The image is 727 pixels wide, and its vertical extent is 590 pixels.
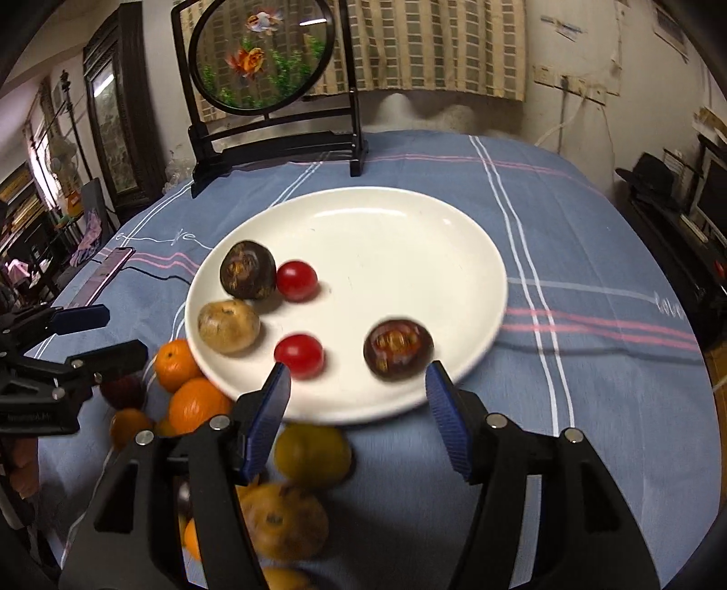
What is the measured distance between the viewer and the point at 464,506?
108 mm

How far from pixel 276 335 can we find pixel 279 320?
0.58 inches

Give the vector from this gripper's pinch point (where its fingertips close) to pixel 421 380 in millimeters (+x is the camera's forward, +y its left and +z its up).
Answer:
(24, -34, -12)

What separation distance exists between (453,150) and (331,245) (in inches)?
13.03

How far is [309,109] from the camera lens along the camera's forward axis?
904 millimetres

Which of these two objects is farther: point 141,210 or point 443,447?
point 141,210

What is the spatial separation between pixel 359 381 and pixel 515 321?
0.12m

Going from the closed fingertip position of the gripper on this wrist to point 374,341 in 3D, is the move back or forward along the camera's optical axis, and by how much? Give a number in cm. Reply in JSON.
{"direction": "forward", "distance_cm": 3.3}

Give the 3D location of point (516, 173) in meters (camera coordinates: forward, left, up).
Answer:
(0.352, -0.242, 0.190)

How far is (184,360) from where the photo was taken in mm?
163

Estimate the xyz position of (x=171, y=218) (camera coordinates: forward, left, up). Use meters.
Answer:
(0.413, 0.345, 0.143)

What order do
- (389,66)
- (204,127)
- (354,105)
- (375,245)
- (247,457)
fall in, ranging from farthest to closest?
(389,66) → (204,127) → (354,105) → (375,245) → (247,457)

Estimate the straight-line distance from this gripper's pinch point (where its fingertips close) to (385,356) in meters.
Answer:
0.03

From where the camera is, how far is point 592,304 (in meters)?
0.18

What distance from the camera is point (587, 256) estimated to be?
21.7 centimetres

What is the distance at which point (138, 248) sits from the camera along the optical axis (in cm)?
35.1

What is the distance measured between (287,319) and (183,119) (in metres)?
1.56

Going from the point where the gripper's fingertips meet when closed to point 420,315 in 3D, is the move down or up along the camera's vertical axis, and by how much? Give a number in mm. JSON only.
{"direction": "up", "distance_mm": 23}

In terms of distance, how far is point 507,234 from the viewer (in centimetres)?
25.4

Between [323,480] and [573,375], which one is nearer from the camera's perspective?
[323,480]

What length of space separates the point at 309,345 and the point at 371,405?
0.05 metres

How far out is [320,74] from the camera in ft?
1.18

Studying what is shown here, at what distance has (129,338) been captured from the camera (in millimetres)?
216

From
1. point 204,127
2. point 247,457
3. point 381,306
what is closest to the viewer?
point 247,457

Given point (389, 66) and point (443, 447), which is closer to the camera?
point (443, 447)

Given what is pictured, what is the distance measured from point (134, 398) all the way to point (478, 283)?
0.29m

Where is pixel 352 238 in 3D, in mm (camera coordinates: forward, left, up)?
(275, 7, 58)
